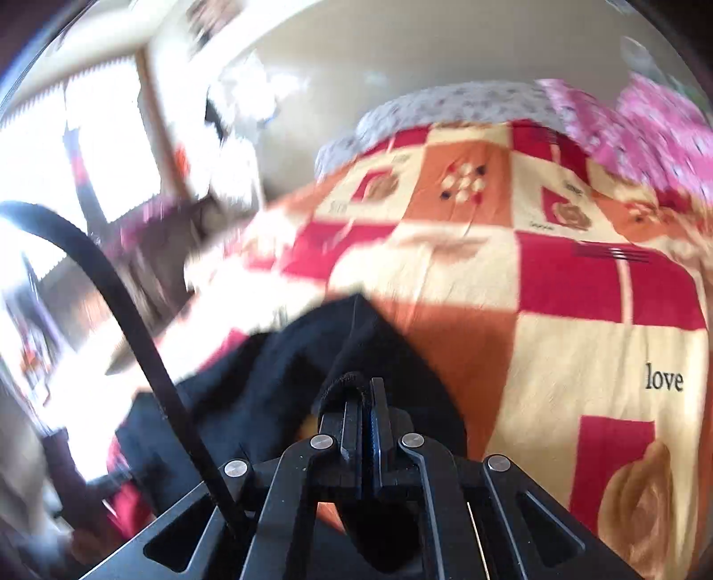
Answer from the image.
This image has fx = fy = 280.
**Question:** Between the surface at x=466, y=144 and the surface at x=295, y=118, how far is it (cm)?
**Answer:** 112.1

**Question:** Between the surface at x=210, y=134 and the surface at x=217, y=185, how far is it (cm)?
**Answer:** 55.8

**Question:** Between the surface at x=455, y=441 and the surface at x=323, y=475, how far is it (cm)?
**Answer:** 15.7

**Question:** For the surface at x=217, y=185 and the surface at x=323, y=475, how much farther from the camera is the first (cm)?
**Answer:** 144.2

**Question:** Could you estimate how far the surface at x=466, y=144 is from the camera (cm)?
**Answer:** 62.7

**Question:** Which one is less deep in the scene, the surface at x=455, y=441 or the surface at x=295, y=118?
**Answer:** surface at x=455, y=441

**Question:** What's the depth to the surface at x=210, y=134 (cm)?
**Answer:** 153.6

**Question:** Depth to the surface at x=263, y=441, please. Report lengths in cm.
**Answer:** 22.7

